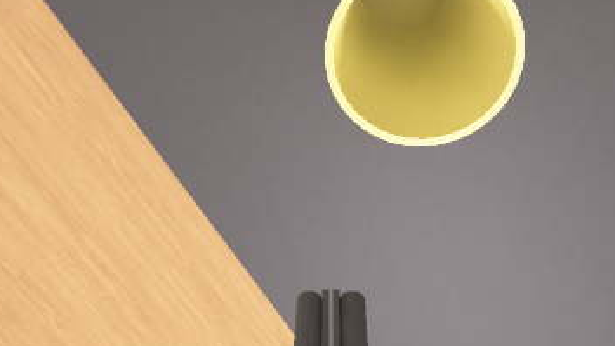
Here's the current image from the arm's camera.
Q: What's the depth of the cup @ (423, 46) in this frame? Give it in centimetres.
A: Around 30 cm.
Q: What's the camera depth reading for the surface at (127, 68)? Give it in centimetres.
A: Around 34 cm.
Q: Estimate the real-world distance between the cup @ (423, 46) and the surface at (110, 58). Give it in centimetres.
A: Around 17 cm.
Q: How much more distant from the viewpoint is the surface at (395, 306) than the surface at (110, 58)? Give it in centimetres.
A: Around 7 cm.
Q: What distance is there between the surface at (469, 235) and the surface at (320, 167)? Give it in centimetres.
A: Around 10 cm.
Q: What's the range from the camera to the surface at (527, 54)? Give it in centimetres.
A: Around 33 cm.
